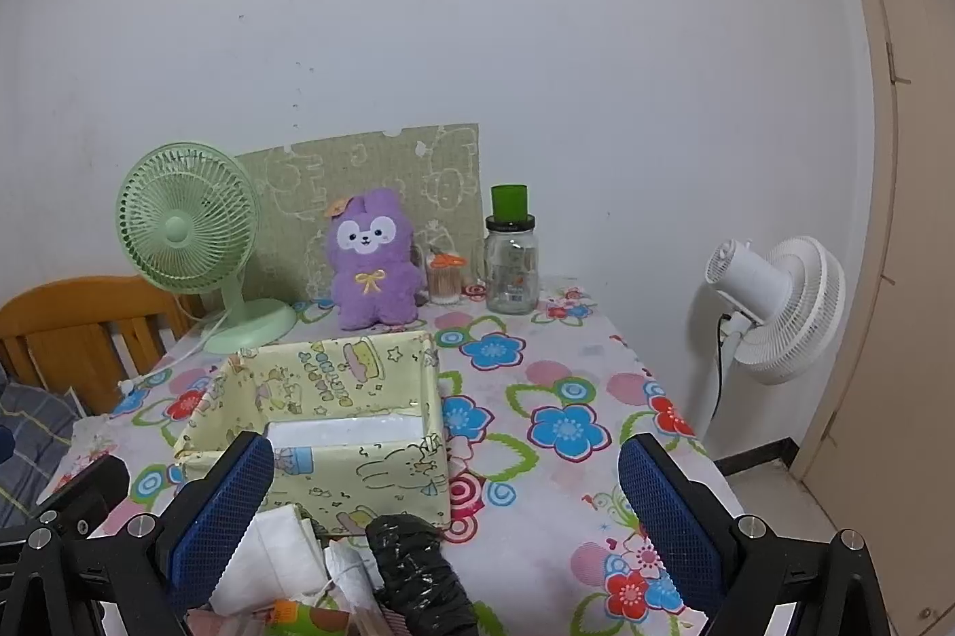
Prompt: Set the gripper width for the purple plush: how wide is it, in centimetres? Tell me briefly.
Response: Probably around 12.3 centimetres.

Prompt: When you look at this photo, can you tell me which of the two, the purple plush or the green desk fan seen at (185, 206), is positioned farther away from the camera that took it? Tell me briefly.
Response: It would be the purple plush.

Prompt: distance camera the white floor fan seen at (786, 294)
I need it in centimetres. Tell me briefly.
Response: About 54.8 centimetres.

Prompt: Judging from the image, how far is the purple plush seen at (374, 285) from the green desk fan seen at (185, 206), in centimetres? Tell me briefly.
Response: roughly 29.0 centimetres

